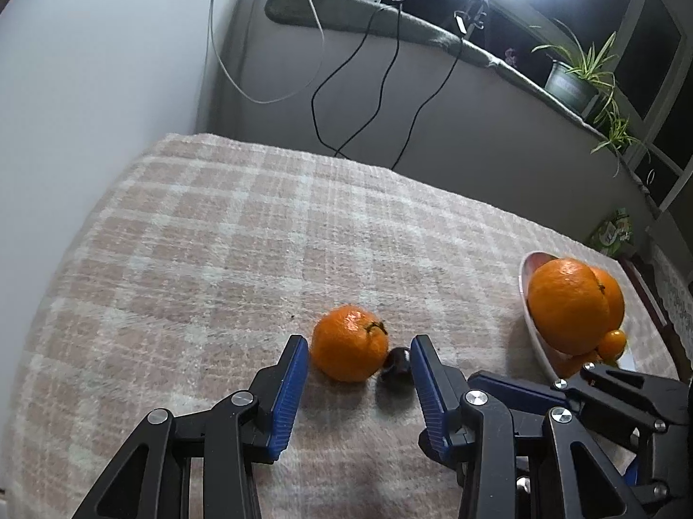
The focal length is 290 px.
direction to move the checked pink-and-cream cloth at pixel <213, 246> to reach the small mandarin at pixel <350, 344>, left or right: right
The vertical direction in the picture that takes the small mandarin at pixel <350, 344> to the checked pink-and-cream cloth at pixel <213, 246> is up.
